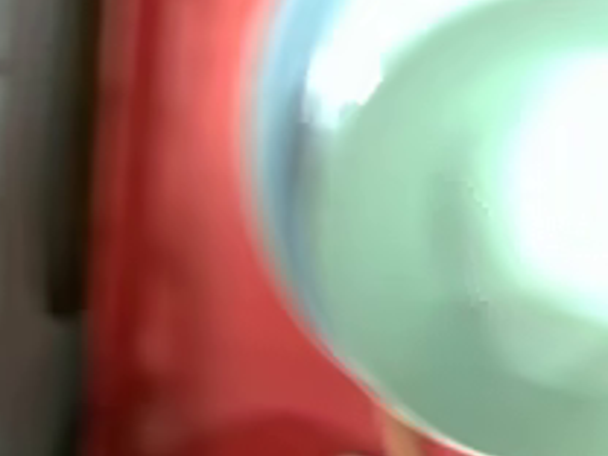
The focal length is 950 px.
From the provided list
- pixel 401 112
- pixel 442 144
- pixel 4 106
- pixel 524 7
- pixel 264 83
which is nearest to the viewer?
pixel 524 7

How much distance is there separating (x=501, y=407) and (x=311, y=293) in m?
0.069

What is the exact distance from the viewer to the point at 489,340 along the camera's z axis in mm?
302

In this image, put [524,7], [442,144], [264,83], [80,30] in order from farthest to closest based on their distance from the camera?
[80,30] → [264,83] → [442,144] → [524,7]

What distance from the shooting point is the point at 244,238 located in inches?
13.84

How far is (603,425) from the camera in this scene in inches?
10.56

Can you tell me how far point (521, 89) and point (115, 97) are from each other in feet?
0.483

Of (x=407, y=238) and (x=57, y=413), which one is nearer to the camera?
(x=407, y=238)

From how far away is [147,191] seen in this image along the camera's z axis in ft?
1.221

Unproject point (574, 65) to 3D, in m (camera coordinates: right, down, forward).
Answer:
(0.071, -0.044, 0.293)

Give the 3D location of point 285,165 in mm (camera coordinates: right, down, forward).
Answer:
(-8, -21, 328)

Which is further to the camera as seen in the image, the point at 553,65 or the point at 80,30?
the point at 80,30

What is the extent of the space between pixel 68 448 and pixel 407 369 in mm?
173

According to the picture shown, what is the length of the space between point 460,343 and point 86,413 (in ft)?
0.558

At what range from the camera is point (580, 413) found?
10.95 inches

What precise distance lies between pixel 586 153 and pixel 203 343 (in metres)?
0.147

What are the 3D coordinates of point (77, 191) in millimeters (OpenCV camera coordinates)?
(-92, -15, 380)

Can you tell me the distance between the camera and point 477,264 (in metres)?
0.307

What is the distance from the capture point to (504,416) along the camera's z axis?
0.278m

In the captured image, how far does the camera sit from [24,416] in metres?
0.369

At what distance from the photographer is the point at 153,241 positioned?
14.65 inches

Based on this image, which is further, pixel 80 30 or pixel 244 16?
pixel 80 30

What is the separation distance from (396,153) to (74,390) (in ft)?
0.589
